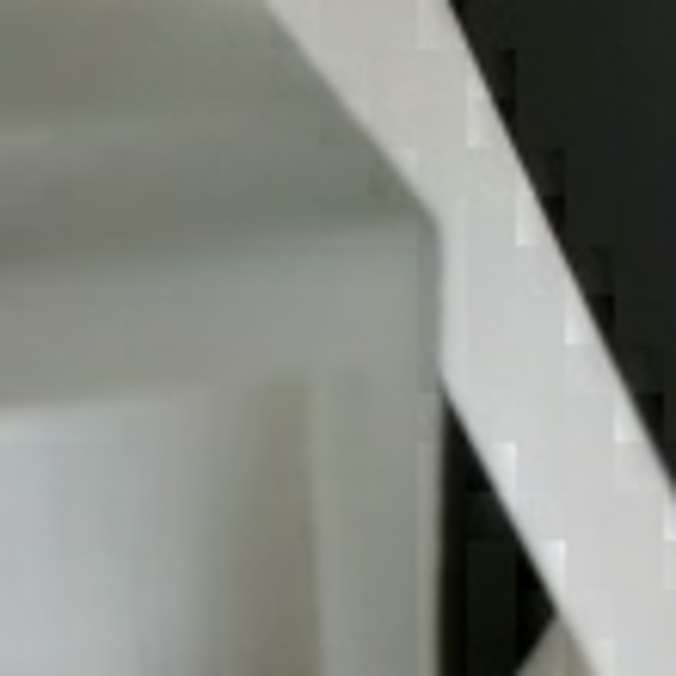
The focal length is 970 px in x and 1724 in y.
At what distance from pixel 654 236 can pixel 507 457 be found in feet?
0.162

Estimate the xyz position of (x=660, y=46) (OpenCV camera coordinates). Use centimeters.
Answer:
(5.8, -2.9, 18.1)

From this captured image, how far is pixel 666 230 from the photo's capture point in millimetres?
187

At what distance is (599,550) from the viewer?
6.35 inches

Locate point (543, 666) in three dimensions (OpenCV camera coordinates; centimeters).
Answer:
(4.0, 3.6, 19.0)

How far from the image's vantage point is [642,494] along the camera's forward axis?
162 millimetres

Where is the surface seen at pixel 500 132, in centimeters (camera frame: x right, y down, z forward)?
(2.4, -1.7, 14.7)

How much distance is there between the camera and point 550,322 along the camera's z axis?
0.504ft

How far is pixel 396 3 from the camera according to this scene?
142 mm

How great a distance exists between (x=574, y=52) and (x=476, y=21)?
19mm

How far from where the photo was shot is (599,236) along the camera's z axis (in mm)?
184

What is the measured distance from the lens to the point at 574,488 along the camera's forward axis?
0.521 feet

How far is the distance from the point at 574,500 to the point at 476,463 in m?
0.029

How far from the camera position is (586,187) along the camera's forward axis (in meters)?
0.182

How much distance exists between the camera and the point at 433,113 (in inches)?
5.71
